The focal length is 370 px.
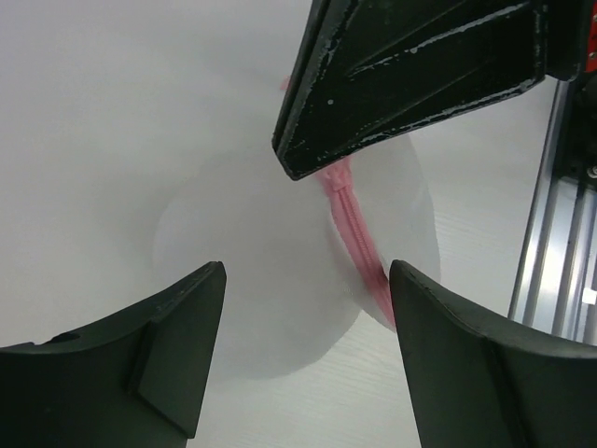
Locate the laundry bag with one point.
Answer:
[242, 307]

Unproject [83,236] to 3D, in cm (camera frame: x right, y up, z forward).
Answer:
(-19.9, -1.1, 32.8)

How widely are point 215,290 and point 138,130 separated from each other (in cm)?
27.5

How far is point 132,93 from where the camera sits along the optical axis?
35.8 cm

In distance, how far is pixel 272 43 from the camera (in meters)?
0.381

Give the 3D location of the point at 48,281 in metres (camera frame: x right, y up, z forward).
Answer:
(-0.224, -0.050, 0.318)

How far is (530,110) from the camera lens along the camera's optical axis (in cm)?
39.2

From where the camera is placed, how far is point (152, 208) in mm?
337

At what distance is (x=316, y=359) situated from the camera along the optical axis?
323 mm

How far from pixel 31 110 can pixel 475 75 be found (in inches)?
15.71

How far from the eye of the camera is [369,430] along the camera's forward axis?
0.317 metres

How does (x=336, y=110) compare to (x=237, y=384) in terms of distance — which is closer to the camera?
(x=336, y=110)

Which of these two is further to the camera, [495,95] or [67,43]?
[67,43]

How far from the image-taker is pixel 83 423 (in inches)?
2.42

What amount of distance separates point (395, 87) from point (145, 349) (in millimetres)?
98

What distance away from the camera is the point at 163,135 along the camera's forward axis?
35.2cm

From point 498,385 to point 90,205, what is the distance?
35.8 cm

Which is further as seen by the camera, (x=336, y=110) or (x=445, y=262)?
(x=445, y=262)
